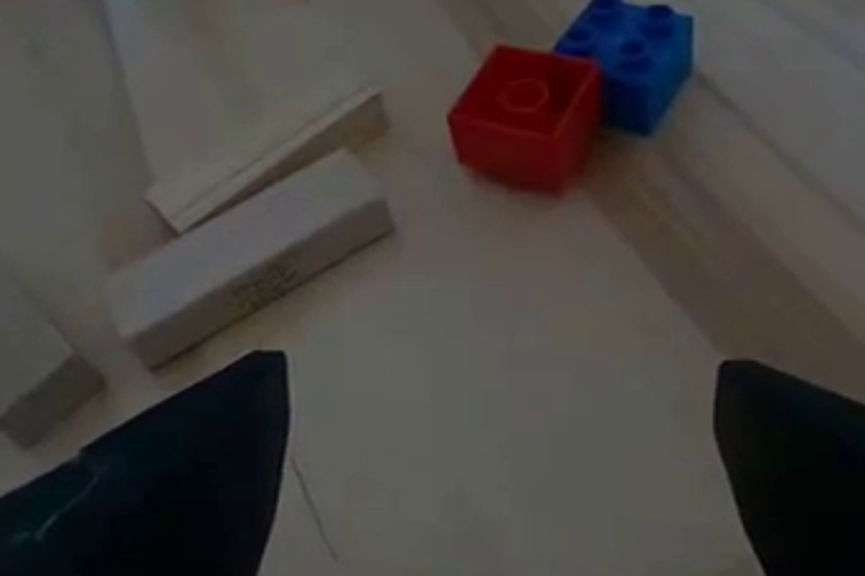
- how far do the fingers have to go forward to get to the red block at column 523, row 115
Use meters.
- About 0.121 m
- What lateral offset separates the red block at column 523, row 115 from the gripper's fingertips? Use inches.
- Right by 0.5 in
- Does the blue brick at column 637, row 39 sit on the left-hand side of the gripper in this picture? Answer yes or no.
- No
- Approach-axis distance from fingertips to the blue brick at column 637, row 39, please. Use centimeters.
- About 13.6 cm
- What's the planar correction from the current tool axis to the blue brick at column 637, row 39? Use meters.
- Right by 0.046 m, up by 0.029 m
